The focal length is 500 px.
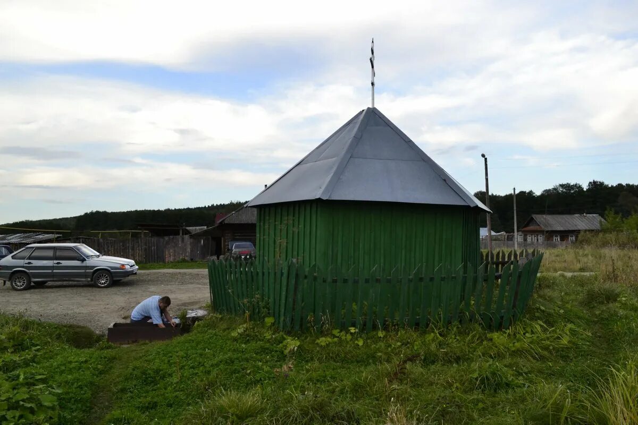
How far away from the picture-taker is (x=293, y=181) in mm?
10359

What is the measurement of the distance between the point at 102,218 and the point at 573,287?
7020 centimetres

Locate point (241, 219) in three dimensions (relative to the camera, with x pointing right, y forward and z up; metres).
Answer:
(-5.16, 33.38, -0.48)

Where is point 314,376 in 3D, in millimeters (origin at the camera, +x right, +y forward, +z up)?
(-54, 5984, -1947)

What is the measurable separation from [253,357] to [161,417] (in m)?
1.56

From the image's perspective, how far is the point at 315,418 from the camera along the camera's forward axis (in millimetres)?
4773

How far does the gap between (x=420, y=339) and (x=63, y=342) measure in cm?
591

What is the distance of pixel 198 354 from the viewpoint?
22.5 feet

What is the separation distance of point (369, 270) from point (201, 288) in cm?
945

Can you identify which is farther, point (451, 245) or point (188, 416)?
point (451, 245)

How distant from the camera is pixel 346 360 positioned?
6.65 meters

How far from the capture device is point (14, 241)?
97.2 ft

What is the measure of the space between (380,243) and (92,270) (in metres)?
11.8

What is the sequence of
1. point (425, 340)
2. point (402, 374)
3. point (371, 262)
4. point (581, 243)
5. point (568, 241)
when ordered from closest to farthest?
1. point (402, 374)
2. point (425, 340)
3. point (371, 262)
4. point (581, 243)
5. point (568, 241)

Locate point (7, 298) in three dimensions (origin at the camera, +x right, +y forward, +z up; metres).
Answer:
(-9.02, 14.61, -2.49)

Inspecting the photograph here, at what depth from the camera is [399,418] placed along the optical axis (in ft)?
14.9

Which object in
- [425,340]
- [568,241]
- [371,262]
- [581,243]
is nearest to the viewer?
[425,340]

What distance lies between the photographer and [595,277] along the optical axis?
567 inches

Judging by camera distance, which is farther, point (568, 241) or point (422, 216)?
point (568, 241)

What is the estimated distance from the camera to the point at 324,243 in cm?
873

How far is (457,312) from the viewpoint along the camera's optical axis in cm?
762

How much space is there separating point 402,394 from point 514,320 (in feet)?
11.4

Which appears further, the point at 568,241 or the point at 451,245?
the point at 568,241
